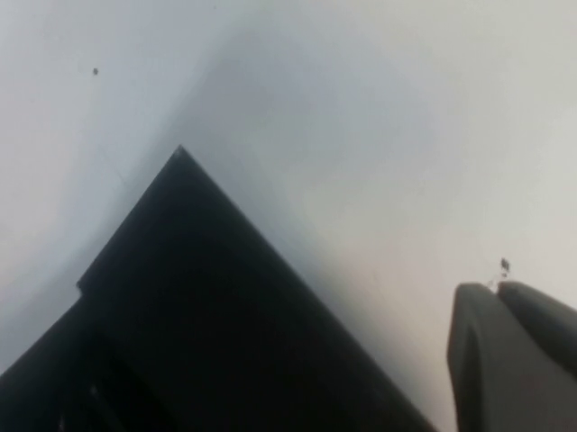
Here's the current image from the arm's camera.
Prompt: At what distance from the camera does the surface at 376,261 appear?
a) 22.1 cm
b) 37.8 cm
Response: a) 22.1 cm

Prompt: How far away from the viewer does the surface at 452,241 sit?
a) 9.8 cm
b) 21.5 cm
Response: b) 21.5 cm

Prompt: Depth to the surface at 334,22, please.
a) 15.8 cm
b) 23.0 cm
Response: b) 23.0 cm

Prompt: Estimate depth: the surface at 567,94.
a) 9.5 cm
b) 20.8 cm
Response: b) 20.8 cm

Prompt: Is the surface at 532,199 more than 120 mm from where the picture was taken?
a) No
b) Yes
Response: b) Yes

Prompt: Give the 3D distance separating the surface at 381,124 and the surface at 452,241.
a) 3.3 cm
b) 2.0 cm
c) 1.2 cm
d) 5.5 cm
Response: d) 5.5 cm

